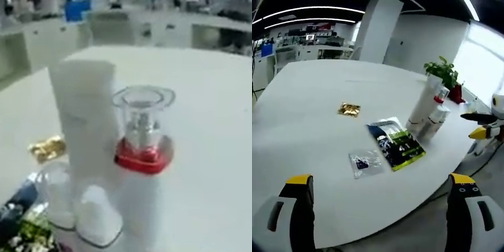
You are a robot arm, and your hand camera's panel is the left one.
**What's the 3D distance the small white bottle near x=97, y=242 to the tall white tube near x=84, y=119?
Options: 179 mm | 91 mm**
91 mm

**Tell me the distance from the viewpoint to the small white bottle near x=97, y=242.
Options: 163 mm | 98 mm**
163 mm

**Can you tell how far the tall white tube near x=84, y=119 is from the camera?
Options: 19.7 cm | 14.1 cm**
19.7 cm

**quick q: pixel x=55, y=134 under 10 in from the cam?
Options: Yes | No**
No

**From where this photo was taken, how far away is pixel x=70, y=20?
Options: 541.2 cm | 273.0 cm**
273.0 cm

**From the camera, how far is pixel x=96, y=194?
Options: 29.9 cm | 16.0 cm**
16.0 cm

